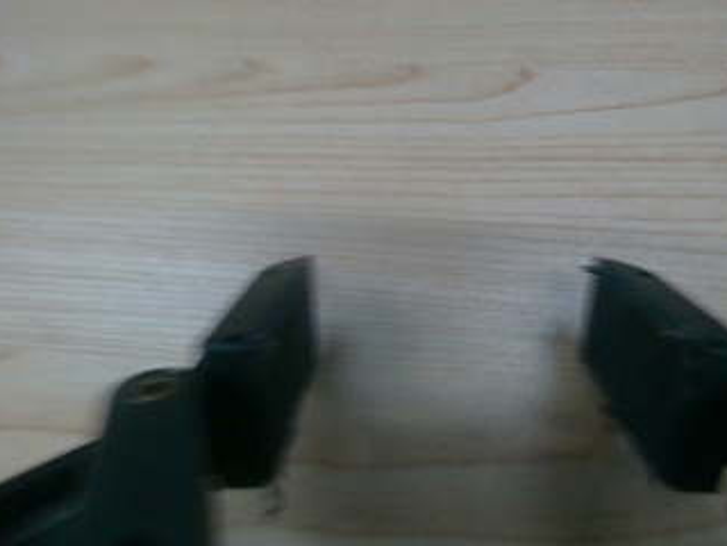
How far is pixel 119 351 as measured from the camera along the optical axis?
118 mm

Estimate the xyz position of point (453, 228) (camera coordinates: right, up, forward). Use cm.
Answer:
(2.3, 1.1, 12.4)

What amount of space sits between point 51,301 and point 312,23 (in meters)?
0.114

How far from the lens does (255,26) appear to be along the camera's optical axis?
0.167m

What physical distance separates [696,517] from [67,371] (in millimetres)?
132

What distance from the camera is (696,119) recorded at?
0.132 meters

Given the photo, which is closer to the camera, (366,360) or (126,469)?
(126,469)

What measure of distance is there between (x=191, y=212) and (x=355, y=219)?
4.4 cm

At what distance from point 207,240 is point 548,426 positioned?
93mm

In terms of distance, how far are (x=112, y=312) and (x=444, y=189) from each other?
0.087m

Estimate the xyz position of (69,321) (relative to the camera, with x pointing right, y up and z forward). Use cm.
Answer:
(-7.0, -1.2, 12.3)

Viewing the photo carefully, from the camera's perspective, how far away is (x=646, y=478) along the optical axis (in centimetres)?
9.3

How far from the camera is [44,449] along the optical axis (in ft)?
0.358

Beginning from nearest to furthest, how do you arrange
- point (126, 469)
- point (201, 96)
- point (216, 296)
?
point (126, 469) → point (216, 296) → point (201, 96)

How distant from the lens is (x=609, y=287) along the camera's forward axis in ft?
0.268

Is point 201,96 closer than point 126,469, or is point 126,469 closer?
point 126,469

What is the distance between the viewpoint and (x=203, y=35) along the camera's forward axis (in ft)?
0.549

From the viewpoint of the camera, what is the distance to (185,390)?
66 millimetres

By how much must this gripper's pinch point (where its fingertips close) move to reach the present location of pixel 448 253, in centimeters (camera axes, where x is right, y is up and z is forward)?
(0.4, 1.1, 0.9)

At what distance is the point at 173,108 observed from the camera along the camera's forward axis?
15.3cm

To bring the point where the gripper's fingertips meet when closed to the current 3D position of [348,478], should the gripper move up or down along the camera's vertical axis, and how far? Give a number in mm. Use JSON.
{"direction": "down", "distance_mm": 35}

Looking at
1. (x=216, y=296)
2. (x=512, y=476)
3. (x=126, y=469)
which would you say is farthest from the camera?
(x=216, y=296)

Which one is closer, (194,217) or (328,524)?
(328,524)

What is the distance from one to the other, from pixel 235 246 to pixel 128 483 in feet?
0.265

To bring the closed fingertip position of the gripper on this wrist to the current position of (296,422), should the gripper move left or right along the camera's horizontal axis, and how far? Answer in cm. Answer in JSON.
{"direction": "left", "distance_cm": 3.2}

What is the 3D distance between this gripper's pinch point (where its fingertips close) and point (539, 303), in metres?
0.023

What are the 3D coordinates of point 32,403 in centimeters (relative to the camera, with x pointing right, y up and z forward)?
(-7.3, -2.9, 11.4)
